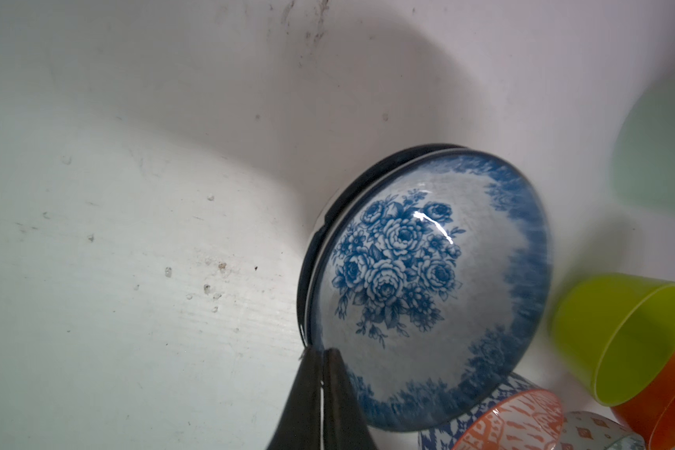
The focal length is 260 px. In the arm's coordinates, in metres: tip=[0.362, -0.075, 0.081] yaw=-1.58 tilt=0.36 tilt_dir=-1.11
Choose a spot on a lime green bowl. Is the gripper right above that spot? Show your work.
Lime green bowl: at (620, 318)
Where the gripper would land: (286, 263)
Offset right in the image ~ 0.245 m
Offset up in the image ~ -0.059 m
Image right, in the arm's axes = (cos(yaw), sin(yaw)) = (cos(-1.58), sin(-1.58)) = (-0.009, -1.000)
Image up, in the arm's axes = (-sin(yaw), cos(yaw)) = (1.000, -0.009)
Move = offset right * image right + offset up * image up = 0.245 * (-0.009, -1.000) + (-0.059) * (1.000, -0.009) = (-0.061, -0.244) m
Target = tip + move = (0.362, -0.075) + (-0.061, -0.244) = (0.301, -0.319) m
Distance to move = sqrt((-0.061)**2 + (-0.244)**2) = 0.252 m
Lined up (within 0.02 m)? 0.252 >= 0.02, so no
